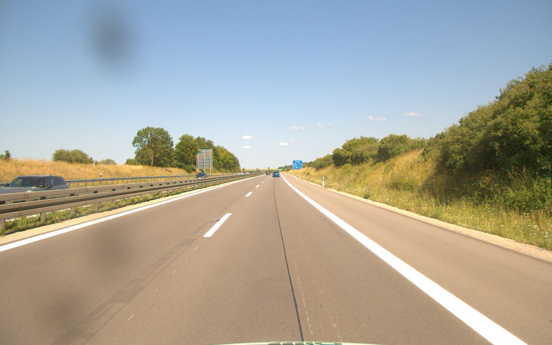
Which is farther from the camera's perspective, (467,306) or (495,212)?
(495,212)

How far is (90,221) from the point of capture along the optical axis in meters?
13.9

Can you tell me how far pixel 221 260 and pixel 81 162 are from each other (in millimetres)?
65487

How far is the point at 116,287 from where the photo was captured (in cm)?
612

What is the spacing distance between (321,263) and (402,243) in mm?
3008

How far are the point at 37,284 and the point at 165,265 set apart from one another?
192 cm

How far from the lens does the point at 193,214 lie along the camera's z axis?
16327 millimetres

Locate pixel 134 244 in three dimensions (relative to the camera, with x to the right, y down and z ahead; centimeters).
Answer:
(-303, 148, 963)

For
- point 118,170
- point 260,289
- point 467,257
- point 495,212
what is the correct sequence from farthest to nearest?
point 118,170, point 495,212, point 467,257, point 260,289

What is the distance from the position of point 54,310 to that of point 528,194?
584 inches

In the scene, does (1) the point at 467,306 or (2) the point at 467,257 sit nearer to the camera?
(1) the point at 467,306

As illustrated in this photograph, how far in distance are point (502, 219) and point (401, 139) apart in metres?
31.7

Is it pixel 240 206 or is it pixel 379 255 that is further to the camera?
pixel 240 206

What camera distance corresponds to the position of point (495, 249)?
31.2 feet

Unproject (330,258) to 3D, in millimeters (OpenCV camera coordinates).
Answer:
(903, 1525, 8368)

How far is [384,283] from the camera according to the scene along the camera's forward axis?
6.56m

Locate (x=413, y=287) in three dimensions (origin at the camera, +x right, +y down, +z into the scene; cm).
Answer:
(180, 151, 627)

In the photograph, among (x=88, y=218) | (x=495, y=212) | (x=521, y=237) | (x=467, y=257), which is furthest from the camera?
(x=495, y=212)

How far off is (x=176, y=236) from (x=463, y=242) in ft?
21.5

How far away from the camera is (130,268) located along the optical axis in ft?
24.3

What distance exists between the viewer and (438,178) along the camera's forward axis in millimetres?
23468

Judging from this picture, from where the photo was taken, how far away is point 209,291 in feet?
19.4

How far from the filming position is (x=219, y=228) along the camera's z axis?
1237 centimetres
